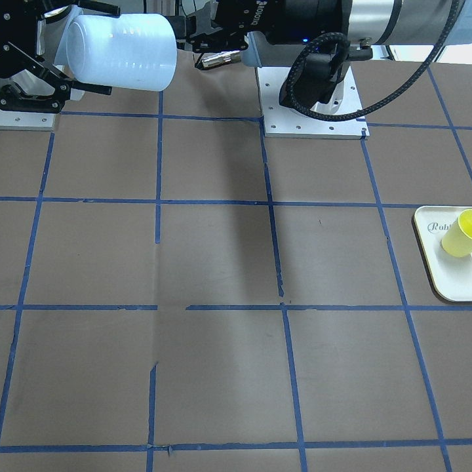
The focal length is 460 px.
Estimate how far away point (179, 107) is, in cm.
110.6
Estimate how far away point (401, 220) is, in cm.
97.6
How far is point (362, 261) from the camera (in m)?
0.921
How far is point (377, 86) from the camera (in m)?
1.178
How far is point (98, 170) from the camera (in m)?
0.999
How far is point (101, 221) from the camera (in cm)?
93.9
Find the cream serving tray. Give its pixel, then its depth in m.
(469, 278), 0.907 m
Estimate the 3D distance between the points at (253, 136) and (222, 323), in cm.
47.2
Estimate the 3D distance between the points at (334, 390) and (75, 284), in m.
0.507
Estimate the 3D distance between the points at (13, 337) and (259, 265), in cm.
47.7
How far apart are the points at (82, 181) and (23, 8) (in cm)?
60.1
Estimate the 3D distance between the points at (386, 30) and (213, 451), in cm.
63.6
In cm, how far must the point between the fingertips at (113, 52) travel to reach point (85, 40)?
4.0
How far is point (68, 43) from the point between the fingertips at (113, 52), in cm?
4.2
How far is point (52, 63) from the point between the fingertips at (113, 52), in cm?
5.8
